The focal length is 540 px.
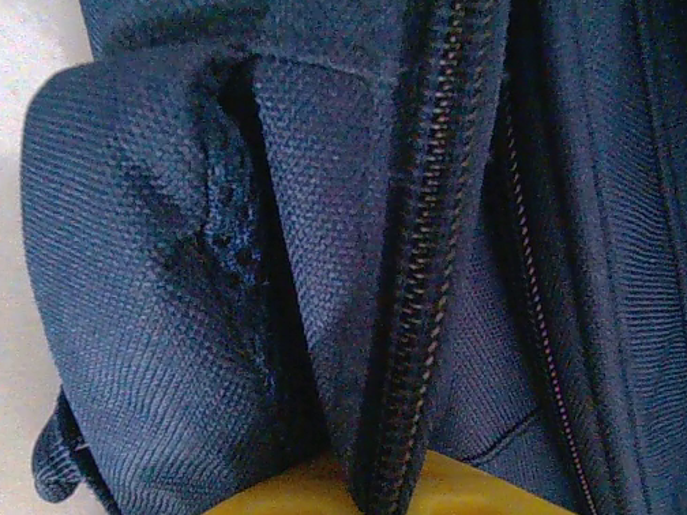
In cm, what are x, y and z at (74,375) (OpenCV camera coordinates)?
(-3.9, 1.7, 8.0)

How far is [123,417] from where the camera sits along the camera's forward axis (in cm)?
7.9

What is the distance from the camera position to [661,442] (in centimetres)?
11.8

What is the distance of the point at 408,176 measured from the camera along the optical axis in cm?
6.4

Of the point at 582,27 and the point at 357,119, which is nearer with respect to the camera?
the point at 357,119

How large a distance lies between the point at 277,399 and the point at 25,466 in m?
0.060

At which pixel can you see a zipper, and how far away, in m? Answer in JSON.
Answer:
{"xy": [423, 289], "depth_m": 0.065}

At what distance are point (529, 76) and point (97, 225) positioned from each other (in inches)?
2.87

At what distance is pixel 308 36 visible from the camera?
65 mm

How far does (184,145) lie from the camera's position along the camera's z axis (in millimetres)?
67

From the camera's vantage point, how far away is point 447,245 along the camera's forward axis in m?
0.064

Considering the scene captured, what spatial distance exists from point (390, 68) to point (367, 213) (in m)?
0.017

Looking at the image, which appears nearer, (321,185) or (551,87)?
(321,185)

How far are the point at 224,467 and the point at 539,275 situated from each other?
6.7 cm

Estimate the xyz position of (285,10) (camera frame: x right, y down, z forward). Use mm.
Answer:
(-7, -30, 66)

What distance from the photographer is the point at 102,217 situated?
0.070m

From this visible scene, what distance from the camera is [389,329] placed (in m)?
0.068
